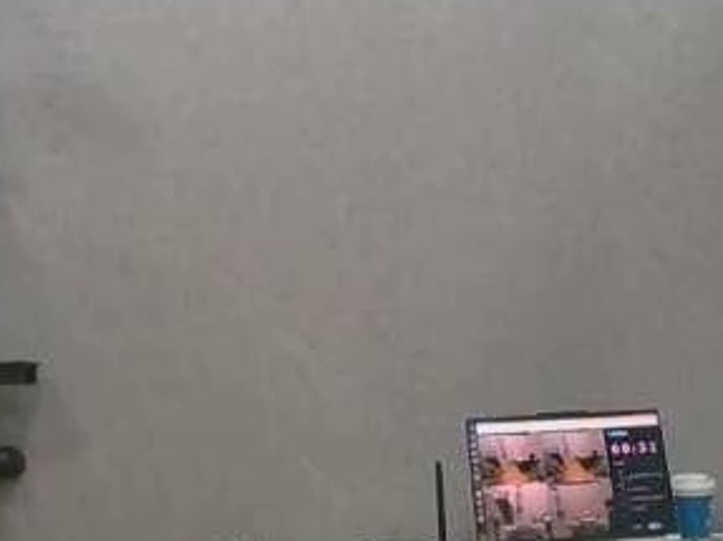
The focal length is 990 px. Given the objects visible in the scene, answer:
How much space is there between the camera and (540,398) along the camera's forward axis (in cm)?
186.1

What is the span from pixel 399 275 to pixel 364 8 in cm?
52.2

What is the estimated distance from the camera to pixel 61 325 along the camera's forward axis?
6.145 ft

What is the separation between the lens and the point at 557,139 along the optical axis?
75.57 inches

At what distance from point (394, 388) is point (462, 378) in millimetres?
131

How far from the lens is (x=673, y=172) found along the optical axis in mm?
1916

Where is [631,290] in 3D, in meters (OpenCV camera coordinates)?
(0.528, 0.039, 1.891)

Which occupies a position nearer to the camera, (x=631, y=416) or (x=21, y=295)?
(x=631, y=416)

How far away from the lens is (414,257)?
1893mm

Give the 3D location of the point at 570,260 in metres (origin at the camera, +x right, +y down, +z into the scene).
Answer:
(0.408, -0.020, 1.896)

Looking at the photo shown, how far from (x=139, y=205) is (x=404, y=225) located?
497mm

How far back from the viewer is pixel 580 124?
1923 millimetres

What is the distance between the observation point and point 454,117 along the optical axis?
1.92 m

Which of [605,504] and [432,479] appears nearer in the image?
[605,504]

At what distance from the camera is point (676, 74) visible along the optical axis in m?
1.94

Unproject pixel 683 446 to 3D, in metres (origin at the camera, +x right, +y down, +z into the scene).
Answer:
(0.630, 0.344, 1.859)

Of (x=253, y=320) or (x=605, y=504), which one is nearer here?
(x=605, y=504)

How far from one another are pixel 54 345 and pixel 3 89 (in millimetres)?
490

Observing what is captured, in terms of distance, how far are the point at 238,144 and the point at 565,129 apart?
632 millimetres

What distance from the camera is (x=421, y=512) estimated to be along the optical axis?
184.3cm

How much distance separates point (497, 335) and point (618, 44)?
628 mm
